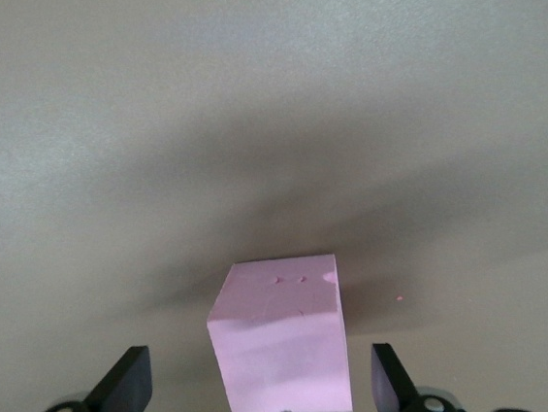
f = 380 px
larger camera distance the surface at (28, 265) or the surface at (136, 150): The surface at (28, 265).
range to the surface at (418, 308): 222 mm.
the surface at (539, 409)–the surface at (28, 265) distance: 346 mm.
depth reading for the surface at (539, 409): 236 mm.
depth reading for the surface at (136, 245): 231 mm.
the surface at (136, 150) ↔ the surface at (26, 227) distance: 93 mm.
